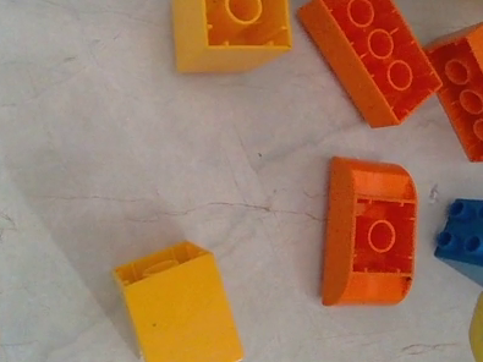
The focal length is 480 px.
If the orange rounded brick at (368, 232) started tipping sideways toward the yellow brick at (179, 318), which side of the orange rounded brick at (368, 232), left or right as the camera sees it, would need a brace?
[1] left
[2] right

1

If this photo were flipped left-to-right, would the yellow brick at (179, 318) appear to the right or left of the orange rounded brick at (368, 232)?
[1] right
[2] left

1

